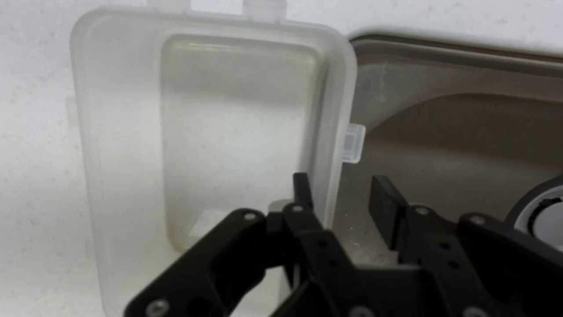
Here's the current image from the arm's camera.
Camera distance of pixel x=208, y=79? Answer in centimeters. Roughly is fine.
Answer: 22 cm.
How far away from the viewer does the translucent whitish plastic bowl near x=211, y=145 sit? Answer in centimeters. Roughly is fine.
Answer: 23 cm.
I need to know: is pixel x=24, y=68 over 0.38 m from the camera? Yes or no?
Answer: No.
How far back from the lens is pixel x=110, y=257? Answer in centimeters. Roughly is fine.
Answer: 27 cm.
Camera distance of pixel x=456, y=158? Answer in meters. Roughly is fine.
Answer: 0.42 m.
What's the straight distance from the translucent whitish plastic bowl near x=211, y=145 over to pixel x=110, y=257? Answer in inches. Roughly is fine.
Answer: 5 in.
